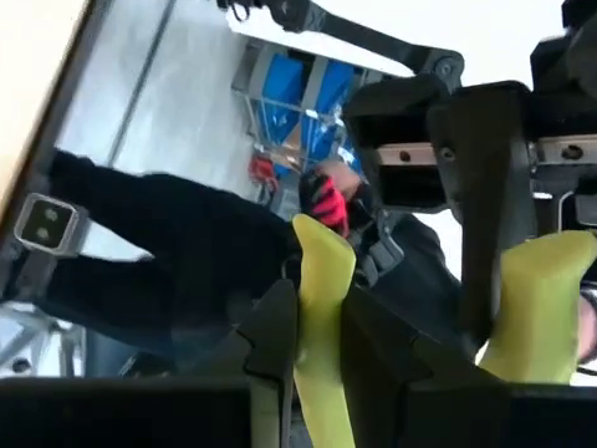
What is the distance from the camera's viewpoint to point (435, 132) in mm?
146

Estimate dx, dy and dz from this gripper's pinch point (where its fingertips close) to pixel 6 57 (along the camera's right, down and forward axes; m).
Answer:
(-0.222, -0.145, 0.177)

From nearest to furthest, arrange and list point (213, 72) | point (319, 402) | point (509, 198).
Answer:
point (319, 402) < point (509, 198) < point (213, 72)

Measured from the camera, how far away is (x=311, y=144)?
3.935m

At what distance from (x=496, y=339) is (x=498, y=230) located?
0.094ft

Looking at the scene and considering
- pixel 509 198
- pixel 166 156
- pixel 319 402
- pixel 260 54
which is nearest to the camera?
pixel 319 402

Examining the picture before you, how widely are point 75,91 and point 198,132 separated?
9.783 ft

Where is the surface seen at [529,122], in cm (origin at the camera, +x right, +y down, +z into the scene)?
(7.8, -3.4, 14.1)

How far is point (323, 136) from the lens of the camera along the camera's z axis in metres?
3.909

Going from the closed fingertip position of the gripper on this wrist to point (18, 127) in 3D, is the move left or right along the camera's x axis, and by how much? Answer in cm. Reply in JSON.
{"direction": "left", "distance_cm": 23.5}

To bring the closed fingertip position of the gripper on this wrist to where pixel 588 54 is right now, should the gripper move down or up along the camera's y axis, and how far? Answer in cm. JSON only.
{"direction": "up", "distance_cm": 7.2}

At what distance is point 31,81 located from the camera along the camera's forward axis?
0.319 metres

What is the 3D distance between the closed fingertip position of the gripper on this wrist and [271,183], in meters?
4.196

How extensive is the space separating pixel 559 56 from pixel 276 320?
131 millimetres

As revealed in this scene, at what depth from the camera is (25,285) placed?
0.342 metres

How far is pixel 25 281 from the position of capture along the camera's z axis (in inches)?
13.44

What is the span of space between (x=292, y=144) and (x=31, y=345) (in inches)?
115.60

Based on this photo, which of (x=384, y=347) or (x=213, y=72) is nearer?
(x=384, y=347)

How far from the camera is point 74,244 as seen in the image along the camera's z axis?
1.142 feet

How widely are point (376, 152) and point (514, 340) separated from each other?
0.353 feet

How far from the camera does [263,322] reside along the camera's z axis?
0.254 feet

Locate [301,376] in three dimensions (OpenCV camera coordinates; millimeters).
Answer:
(1, 36, 94)

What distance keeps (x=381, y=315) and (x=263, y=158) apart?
420.2 cm

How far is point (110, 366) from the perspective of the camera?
141.8 cm

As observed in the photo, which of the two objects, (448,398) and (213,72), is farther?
(213,72)

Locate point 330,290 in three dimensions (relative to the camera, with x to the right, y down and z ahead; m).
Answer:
(0.007, 0.015, 0.094)

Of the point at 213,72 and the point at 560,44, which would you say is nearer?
the point at 560,44
